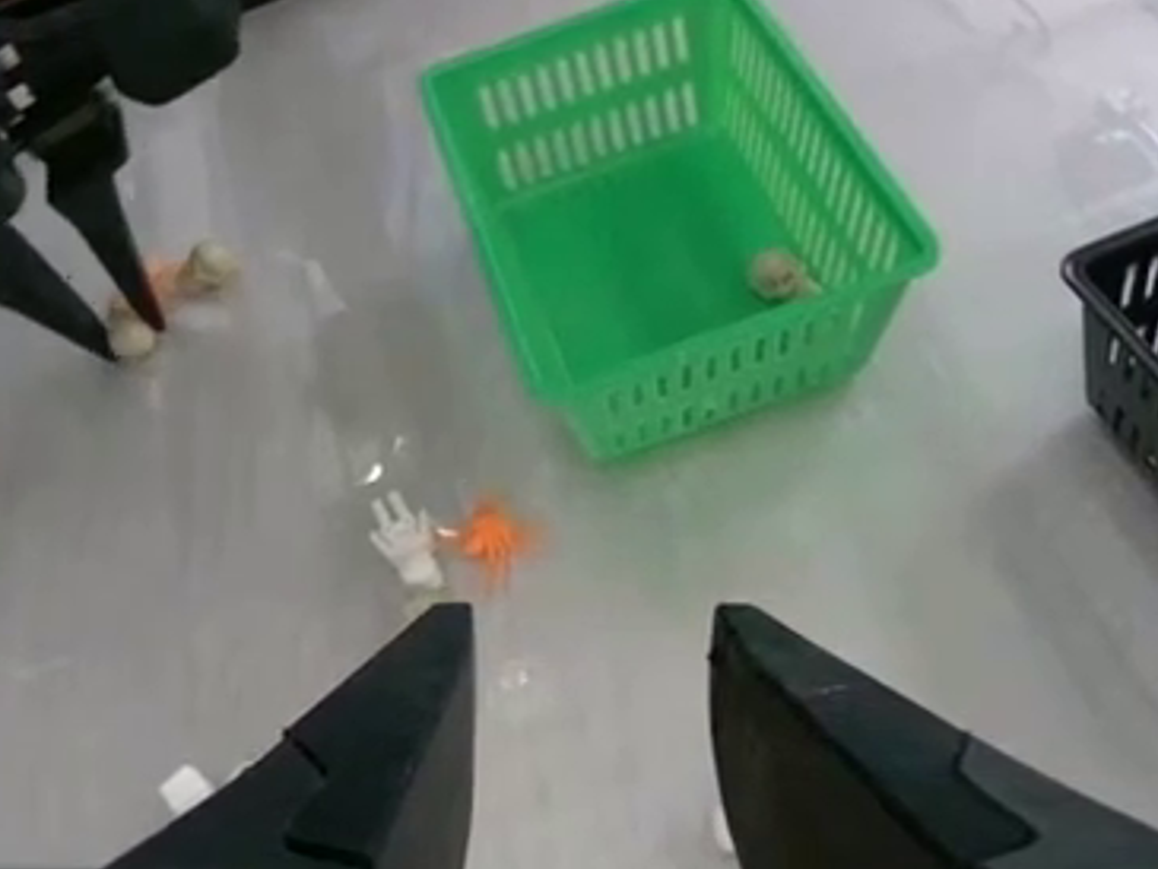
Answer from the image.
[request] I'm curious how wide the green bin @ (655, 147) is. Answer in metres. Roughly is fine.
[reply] About 0.11 m.
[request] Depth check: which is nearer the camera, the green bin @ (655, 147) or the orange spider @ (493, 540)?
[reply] The orange spider.
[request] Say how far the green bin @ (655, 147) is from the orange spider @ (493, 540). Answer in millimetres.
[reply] About 168 mm.
